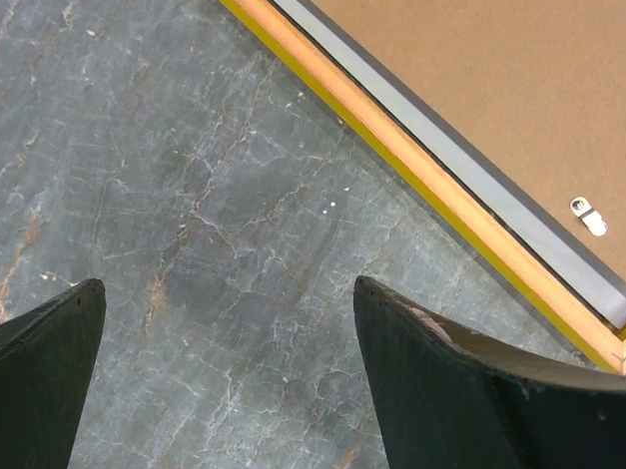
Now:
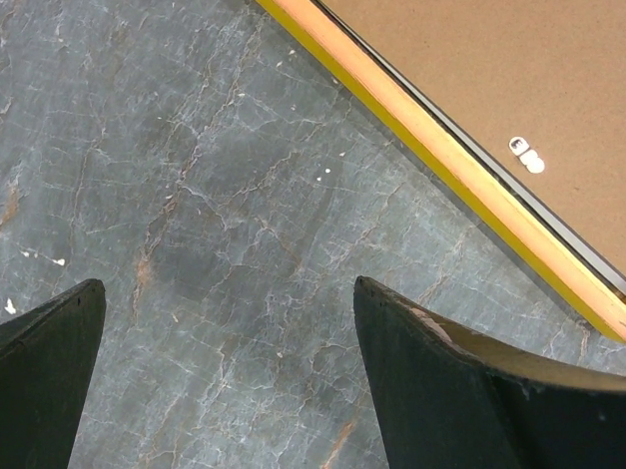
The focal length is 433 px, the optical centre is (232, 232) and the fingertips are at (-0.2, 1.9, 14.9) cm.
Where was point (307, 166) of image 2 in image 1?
[314, 199]
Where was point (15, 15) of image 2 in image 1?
[45, 55]
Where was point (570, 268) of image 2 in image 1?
[563, 302]
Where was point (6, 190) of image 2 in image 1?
[29, 215]
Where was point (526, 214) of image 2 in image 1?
[519, 247]
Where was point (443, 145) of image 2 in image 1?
[442, 183]
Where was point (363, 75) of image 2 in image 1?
[367, 116]
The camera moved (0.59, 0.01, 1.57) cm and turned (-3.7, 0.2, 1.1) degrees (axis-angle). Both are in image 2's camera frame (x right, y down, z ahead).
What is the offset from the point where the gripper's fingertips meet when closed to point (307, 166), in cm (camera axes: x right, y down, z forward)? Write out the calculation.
Same point in image 1: (314, 199)
Lens distortion: small
Corrected for the turn = (314, 199) rotated by (3.7, -0.2, -1.1) degrees = (312, 169)
Shift in x = 312 − 307 = 5 px, too small to triangulate
Depth ≈ 27.2 cm
Right of the camera = (x − centre x) × depth / focal length = (307 − 232) × 27.2 / 433 = 4.7 cm
Down from the camera = (y − centre y) × depth / focal length = (166 − 232) × 27.2 / 433 = -4.1 cm
From the fingertips = (right, down, depth) − fingertips = (4.7, -4.1, 27.2) − (-0.2, 1.9, 14.9) = (4.9, -6.0, 12.3) cm
If I closed now, would that point be between the fingertips? no
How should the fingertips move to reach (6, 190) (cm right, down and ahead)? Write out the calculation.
Same point in image 1: (29, 215)
Lens distortion: small
Corrected for the turn = (29, 215) rotated by (3.7, -0.2, -1.1) degrees = (26, 191)
Shift in x = 26 − 6 = 20 px
Pixels from centre = 26 − 232 = -206 px
Depth = (focal length × move right − pixels from centre × move ahead) / shift = (433 × 0.59 − (-206) × 1.57) / 20 = (255.47 − (-323.42)) / 20 = 578.89 / 20 = 28.9 cm
Right of the camera ≈ -15.2 cm
Down from the camera ≈ -2.9 cm
From the fingertips = (right, down, depth) − fingertips = (-15.2, -2.9, 28.9) − (-0.2, 1.9, 14.9) = (-15.0, -4.8, 14.0) cm
If I closed now, would that point be between the fingertips? no
